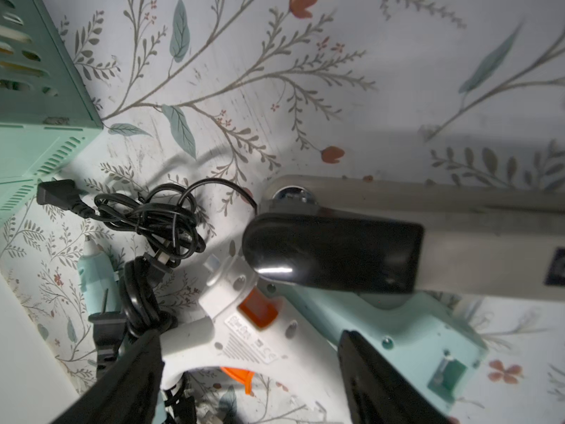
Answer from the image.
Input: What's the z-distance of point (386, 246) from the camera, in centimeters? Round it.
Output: 9 centimeters
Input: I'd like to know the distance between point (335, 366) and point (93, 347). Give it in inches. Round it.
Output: 11 inches
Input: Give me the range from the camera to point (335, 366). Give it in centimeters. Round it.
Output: 12 centimeters
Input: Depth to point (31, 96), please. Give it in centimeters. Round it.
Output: 13 centimeters
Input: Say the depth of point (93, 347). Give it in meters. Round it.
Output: 0.24 meters
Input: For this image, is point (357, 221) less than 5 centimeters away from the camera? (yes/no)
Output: no
